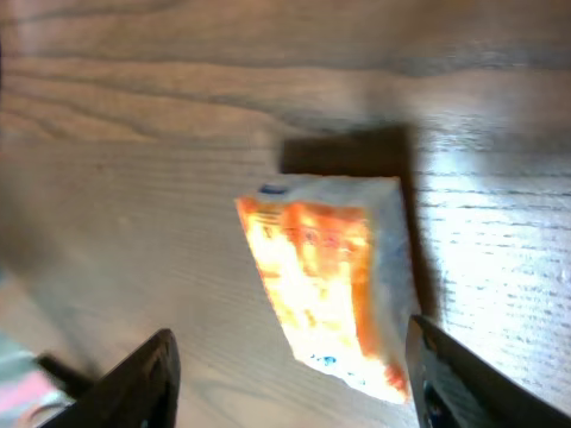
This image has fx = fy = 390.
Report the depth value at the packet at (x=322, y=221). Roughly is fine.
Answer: 11cm
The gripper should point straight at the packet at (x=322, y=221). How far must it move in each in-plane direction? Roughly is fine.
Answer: 1cm to the right, 2cm up
